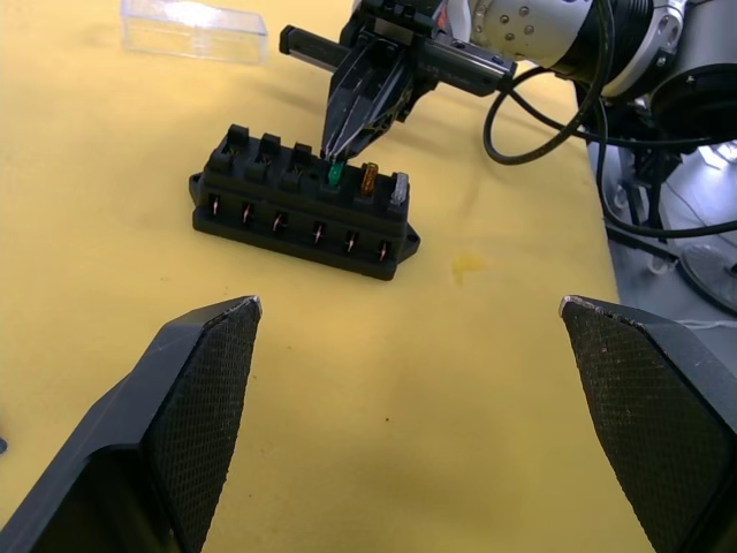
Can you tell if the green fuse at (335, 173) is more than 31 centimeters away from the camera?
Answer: no
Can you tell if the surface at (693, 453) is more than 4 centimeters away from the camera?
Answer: yes
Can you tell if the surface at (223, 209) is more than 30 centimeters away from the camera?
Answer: no
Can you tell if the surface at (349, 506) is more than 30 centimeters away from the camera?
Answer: no
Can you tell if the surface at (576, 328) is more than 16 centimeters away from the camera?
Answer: no
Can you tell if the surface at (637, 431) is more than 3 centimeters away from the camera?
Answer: yes
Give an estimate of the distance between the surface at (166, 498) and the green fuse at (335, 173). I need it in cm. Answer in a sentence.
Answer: It comes to 16.0 centimeters.
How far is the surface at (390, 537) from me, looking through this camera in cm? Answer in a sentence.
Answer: It's roughly 13.7 centimeters from the lens.
